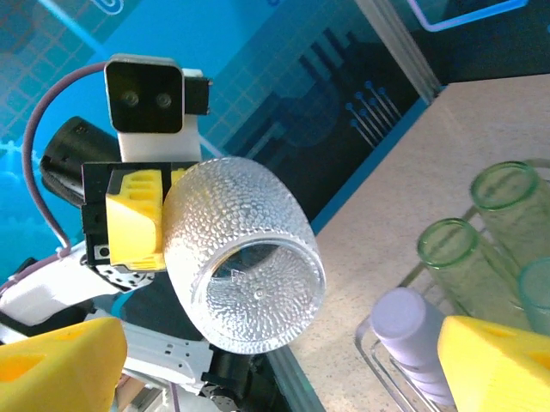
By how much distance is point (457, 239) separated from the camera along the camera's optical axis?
0.333 meters

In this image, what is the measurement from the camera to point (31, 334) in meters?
0.425

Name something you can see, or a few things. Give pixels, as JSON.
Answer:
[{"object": "clear dimpled cup", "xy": [245, 266]}]

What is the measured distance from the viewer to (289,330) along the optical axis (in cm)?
13.2

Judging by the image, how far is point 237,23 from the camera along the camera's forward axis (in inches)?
27.59

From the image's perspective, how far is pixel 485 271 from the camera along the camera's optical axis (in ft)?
1.070

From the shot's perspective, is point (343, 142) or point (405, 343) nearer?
point (405, 343)

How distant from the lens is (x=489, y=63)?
69.4 cm

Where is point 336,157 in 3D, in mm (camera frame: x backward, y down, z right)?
(-862, -133, 154)

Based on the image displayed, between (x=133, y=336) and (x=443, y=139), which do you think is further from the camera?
(x=443, y=139)

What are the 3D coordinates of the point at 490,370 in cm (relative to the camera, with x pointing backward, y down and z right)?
(-7.2, 3.5, 4.6)

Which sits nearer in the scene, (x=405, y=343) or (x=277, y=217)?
(x=277, y=217)

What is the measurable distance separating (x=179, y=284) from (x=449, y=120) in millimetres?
768

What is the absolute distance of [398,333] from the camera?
1.060 ft

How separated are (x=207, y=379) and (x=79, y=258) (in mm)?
266

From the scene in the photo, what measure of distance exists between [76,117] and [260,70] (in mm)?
545

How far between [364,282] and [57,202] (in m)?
0.621

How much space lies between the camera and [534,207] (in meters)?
0.316
